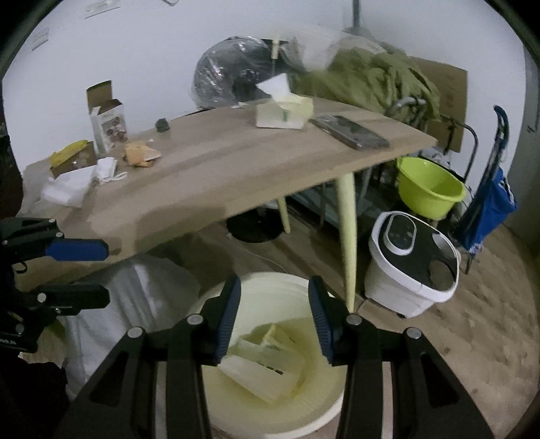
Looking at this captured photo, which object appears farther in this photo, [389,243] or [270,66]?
[270,66]

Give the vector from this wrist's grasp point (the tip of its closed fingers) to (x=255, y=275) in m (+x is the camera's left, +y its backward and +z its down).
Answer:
(0.027, -0.155, 0.034)

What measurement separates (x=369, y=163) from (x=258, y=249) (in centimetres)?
88.5

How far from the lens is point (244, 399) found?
0.792ft

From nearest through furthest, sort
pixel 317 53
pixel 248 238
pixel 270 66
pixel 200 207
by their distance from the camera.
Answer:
pixel 200 207 → pixel 317 53 → pixel 270 66 → pixel 248 238

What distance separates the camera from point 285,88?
0.352 meters

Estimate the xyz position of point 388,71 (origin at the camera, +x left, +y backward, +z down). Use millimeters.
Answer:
(-425, -511, -568)

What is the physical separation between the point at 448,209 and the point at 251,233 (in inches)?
41.39

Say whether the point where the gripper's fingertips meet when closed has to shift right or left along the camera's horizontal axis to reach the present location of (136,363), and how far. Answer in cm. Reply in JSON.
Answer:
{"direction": "left", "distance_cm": 4.8}

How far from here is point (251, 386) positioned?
10.45 inches

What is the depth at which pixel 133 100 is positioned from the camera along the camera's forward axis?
0.609 m

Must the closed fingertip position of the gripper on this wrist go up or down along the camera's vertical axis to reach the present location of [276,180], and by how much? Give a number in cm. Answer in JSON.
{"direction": "up", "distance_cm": 8.5}

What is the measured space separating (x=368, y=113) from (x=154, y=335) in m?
0.597

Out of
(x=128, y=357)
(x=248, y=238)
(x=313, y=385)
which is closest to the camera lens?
(x=128, y=357)

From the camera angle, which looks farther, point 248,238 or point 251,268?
point 248,238

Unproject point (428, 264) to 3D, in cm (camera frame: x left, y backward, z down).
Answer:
(-53.1, -55.5, 13.4)

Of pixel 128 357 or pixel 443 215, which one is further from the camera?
pixel 443 215

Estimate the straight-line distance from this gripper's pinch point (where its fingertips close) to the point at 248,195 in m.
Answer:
0.106

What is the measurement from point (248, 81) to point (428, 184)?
104.9 centimetres

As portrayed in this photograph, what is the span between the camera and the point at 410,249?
22.99 inches

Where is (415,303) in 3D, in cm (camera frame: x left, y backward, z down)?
(-53.0, -59.9, 29.2)

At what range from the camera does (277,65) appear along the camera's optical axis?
0.768 meters

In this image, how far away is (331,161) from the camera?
25.0cm

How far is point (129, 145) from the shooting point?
268 mm

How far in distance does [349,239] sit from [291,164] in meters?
0.327

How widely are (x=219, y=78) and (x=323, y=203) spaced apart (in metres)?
0.807

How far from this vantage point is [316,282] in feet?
0.352
